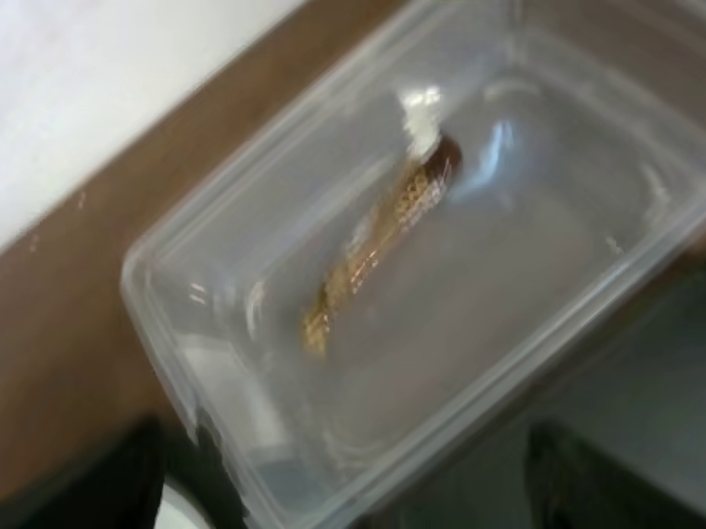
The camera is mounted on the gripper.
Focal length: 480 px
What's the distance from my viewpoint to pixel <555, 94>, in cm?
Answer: Depth: 34.3 centimetres.
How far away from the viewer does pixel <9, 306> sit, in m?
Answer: About 0.427 metres from the camera.
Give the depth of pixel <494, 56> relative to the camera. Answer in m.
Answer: Around 0.355 metres.
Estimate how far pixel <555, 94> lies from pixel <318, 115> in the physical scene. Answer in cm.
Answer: My estimate is 17.7 centimetres.
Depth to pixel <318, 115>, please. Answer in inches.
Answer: Its depth is about 11.3 inches.
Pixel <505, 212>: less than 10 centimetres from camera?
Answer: no
